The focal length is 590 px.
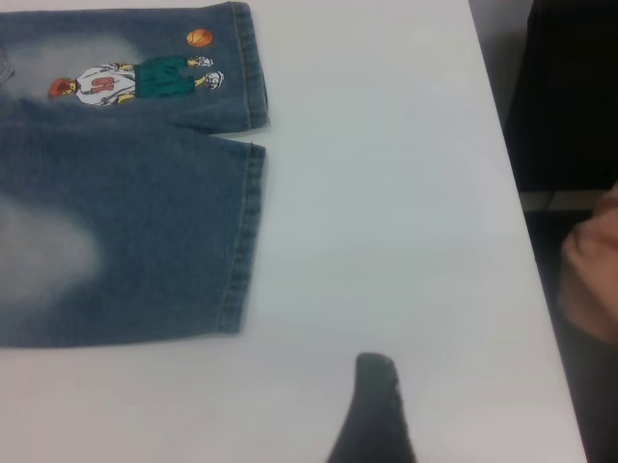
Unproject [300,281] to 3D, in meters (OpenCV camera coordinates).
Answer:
(-0.002, 0.035, 0.462)

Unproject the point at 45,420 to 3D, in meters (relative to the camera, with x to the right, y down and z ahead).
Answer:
(-0.178, 0.127, 0.409)

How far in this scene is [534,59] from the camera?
76.8 centimetres

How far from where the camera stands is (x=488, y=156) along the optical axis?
0.531 m

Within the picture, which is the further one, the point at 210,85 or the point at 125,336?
the point at 210,85

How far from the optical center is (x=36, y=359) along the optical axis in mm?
434

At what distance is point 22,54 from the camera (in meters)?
0.632

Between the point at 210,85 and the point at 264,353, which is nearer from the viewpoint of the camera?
the point at 264,353

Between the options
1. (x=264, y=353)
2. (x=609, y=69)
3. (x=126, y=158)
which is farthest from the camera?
(x=609, y=69)

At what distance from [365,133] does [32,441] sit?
36.9cm

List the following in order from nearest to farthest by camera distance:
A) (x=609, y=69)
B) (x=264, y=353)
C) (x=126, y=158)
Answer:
1. (x=264, y=353)
2. (x=126, y=158)
3. (x=609, y=69)

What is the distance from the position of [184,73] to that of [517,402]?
0.437 m

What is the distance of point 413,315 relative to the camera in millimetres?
443

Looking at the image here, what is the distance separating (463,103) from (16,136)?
1.384ft

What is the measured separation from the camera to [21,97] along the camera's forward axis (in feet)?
1.929

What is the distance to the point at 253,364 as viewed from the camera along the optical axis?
0.426m

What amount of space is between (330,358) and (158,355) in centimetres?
12.6

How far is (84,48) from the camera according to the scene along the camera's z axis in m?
0.634

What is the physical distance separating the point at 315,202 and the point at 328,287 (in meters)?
0.085

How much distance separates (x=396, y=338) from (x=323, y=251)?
0.092m

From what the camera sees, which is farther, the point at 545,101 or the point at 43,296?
the point at 545,101

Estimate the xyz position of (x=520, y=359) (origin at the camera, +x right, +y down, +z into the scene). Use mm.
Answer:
(155, 88, 423)

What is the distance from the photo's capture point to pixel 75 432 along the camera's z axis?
40.3 cm
